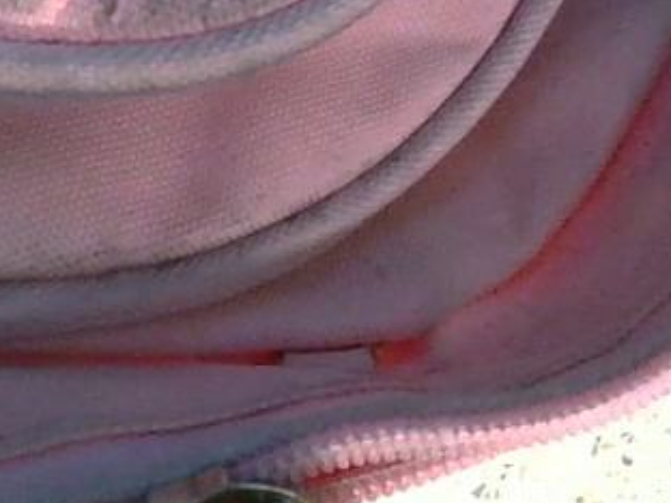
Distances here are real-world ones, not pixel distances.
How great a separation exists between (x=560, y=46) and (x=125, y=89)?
0.195ft

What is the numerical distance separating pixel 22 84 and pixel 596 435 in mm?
175

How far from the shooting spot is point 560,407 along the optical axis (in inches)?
3.29

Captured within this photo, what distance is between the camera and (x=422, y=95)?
9.5 centimetres

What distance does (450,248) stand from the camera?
0.323 ft

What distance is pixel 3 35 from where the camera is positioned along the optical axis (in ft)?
0.214

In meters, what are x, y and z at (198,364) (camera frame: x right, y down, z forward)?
(-0.014, 0.011, 0.084)

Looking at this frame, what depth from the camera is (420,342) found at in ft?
0.311

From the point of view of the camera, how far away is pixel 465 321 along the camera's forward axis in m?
0.096

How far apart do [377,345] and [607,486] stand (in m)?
0.139

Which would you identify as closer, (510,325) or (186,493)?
(186,493)

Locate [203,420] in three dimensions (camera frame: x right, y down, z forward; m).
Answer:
(-0.013, 0.016, 0.078)

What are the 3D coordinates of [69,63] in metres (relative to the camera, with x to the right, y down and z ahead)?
(-0.022, -0.016, 0.068)

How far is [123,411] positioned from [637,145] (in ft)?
0.224

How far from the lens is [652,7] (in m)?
0.108

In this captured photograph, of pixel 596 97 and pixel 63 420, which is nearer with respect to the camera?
pixel 63 420

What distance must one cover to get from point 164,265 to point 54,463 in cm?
2.1

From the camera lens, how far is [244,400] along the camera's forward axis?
8.1cm

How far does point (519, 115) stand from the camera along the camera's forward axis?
104 mm
